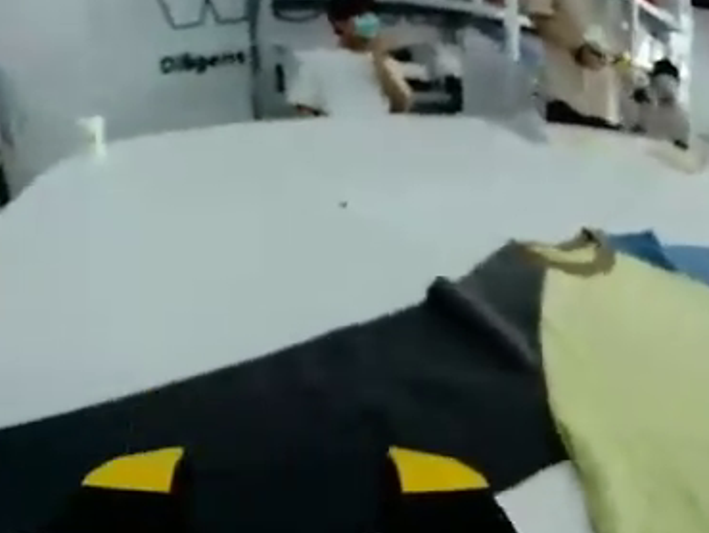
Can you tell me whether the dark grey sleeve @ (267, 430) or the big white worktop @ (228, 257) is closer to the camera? the dark grey sleeve
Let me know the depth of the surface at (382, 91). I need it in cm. 164.8 cm
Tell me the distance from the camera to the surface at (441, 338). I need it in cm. 25.3 cm
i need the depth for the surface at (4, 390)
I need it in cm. 17.5 cm
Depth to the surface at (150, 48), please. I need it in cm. 201.6 cm
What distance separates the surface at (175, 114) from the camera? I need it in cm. 227.8 cm
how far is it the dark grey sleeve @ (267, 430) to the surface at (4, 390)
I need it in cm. 17.2 cm
